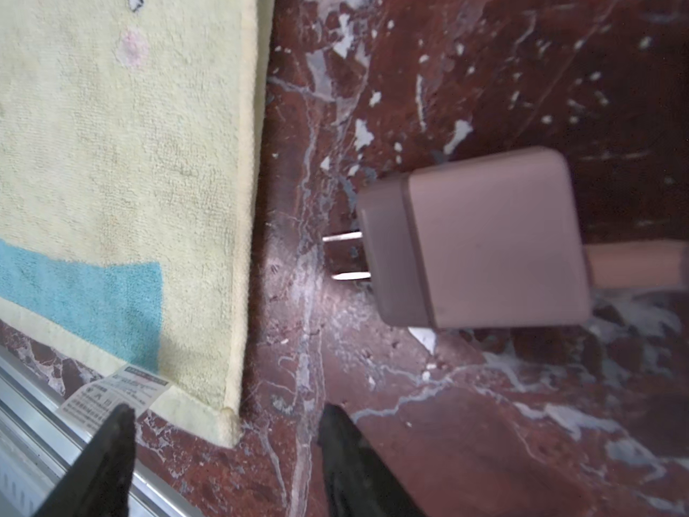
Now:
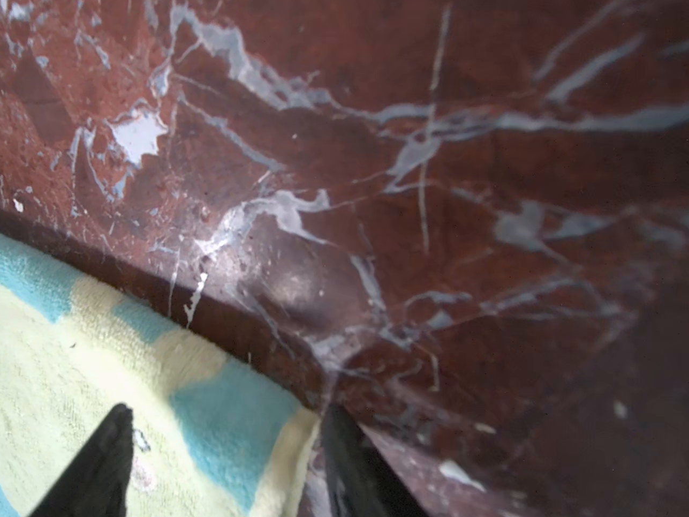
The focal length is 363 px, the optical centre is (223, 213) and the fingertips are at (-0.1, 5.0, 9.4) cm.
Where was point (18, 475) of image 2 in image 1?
[7, 179]
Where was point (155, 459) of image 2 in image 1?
[148, 12]
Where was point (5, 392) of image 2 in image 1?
[1, 73]
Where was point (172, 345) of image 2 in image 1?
out of view
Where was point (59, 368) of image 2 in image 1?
out of view
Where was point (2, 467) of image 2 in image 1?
out of view
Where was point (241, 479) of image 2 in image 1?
out of view
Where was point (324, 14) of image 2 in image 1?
out of view
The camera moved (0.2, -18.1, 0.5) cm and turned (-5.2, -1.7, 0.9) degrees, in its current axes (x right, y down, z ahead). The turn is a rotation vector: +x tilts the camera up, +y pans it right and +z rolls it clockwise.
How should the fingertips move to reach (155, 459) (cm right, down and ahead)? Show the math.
Same point in image 1: (148, 12)
Lens distortion: small
Corrected for the turn = (148, 12) rotated by (5.2, 1.7, -0.9) degrees = (152, -31)
Parallax in y = -31 - 459 = -490 px
Pixels from centre = -31 - 213 = -244 px
Depth = (focal length * move down - pixels from centre * move ahead) / parallax = (363 * (-18.1) - (-244) * 0.5) / (-490) = (-6570.3 - (-122)) / (-490) = -6448.3 / (-490) = 13.2 cm
Right of the camera: about -2.5 cm
Down from the camera: about 8.4 cm
From the fingertips = (right, down, depth) - fingertips = (-2.5, 8.4, 13.2) - (-0.1, 5.0, 9.4) = (-2.4, 3.4, 3.8) cm
If I closed now, would that point be between the fingertips? no
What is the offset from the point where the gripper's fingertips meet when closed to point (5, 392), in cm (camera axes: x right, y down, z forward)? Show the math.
Same point in image 1: (1, 73)
Lens distortion: small
Corrected for the turn = (1, 73) rotated by (5.2, 1.7, -0.9) degrees = (5, 40)
Parallax in y = 40 - 392 = -352 px
Pixels from centre = 40 - 213 = -173 px
Depth = (focal length * move down - pixels from centre * move ahead) / parallax = (363 * (-18.1) - (-173) * 0.5) / (-352) = (-6570.3 - (-86.5)) / (-352) = -6483.8 / (-352) = 18.4 cm
Right of the camera: about -11.0 cm
Down from the camera: about 8.5 cm
From the fingertips = (right, down, depth) - fingertips = (-11.0, 8.5, 18.4) - (-0.1, 5.0, 9.4) = (-10.9, 3.5, 9.0) cm
If I closed now, would that point be between the fingertips? no
